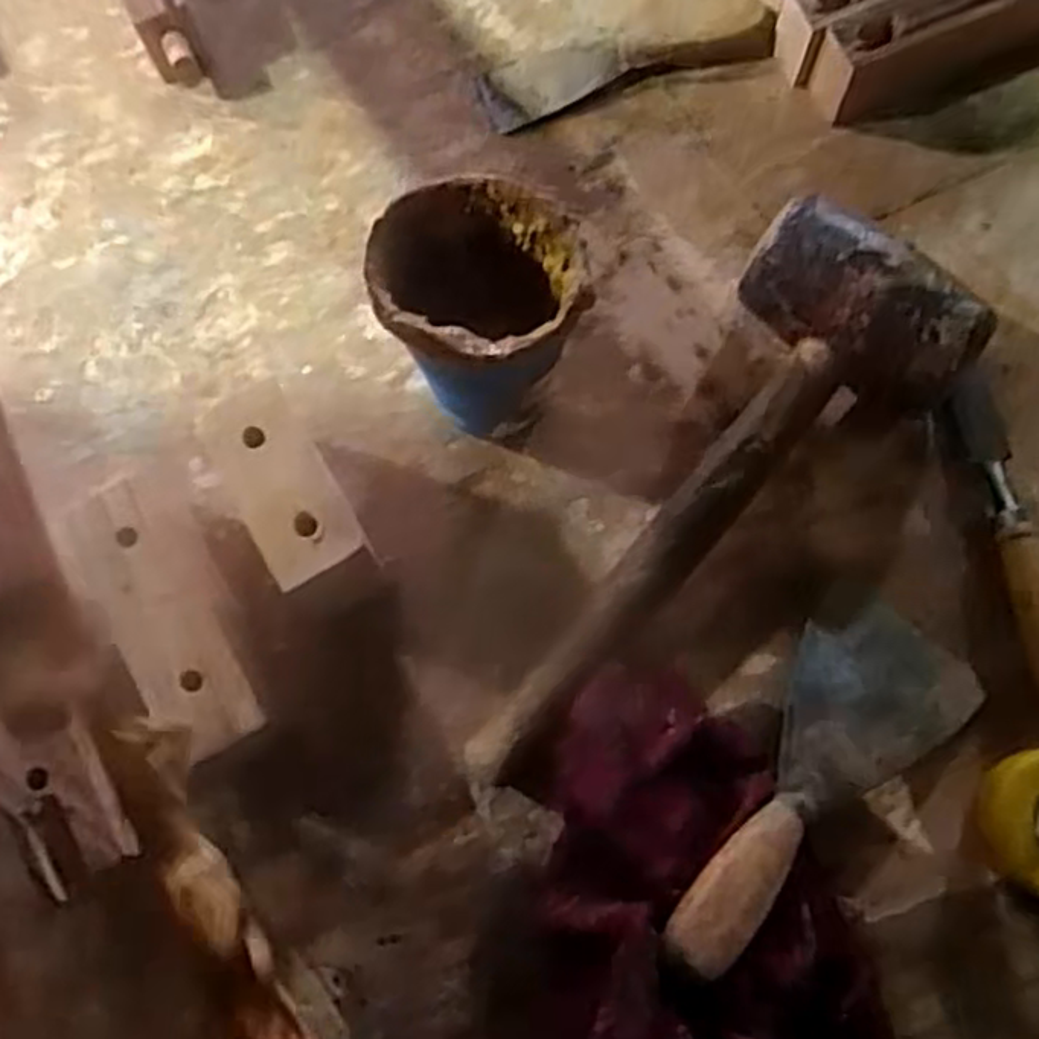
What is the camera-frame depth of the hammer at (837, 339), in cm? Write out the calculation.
Edges: (823, 199), (476, 798)
Physical span across the line of sight ≈ 31.9 cm
Span in the image = √((823 − 476)² + (798 − 199)²) = 692 px
Focal length ≈ 1000 px
Distance = focal length × physical span / span in the image = 1000 × 31.9 / 692 = 46.1 cm
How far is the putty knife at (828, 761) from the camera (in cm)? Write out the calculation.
Edges: (954, 656), (667, 953)
Physical span across the line of sight ≈ 17.4 cm
Span in the image = √((954 − 667)² + (953 − 656)²) = 413 px
Distance = focal length × physical span / span in the image = 1000 × 17.4 / 413 = 42.1 cm
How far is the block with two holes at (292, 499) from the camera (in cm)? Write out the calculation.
Edges: (227, 396), (330, 570)
Physical span across the line of sight ≈ 8.6 cm
Span in the image = √((330 − 227)² + (570 − 396)²) = 202 px
Distance = focal length × physical span / span in the image = 1000 × 8.6 / 202 = 42.6 cm
